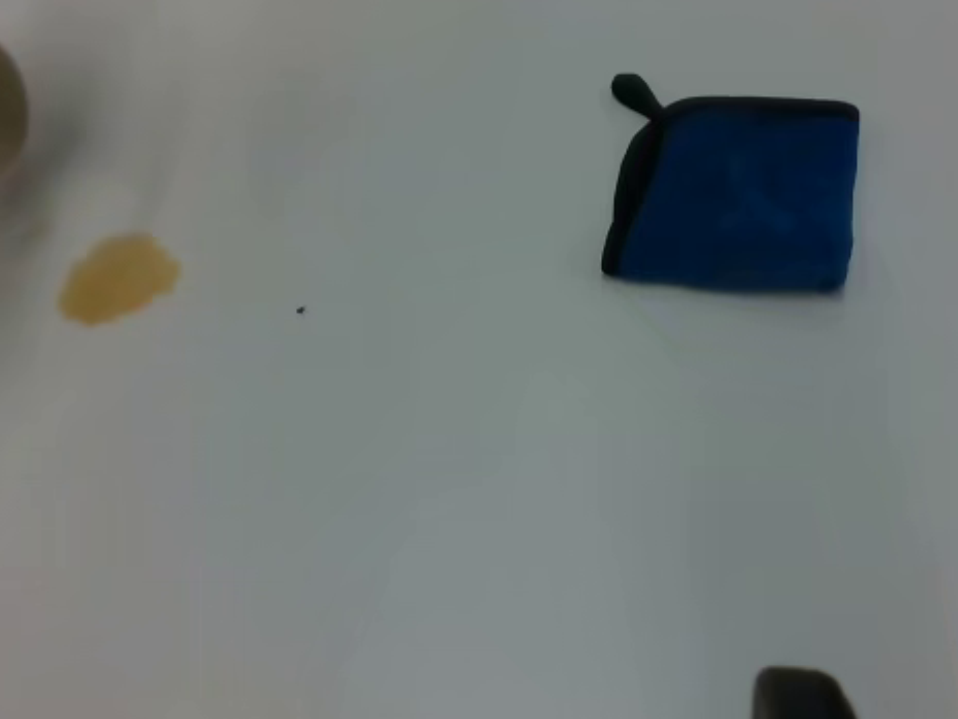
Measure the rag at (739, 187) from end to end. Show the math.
True size ≈ 11.2 cm
Opposite edges: (618, 179), (852, 195)
Size in pixels = √((852 − 618)² + (195 − 179)²) = 235 px
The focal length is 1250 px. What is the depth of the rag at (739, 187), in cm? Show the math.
Depth = focal length × true size ÷ size in pixels = 1250 × 11.2 ÷ 235 = 59.6 cm
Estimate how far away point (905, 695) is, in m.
0.481
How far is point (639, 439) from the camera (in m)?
0.549
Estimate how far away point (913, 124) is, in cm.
63.5
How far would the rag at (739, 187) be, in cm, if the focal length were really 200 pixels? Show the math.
Depth = focal length × true size ÷ size in pixels = 200 × 11.2 ÷ 235 = 9.5 cm
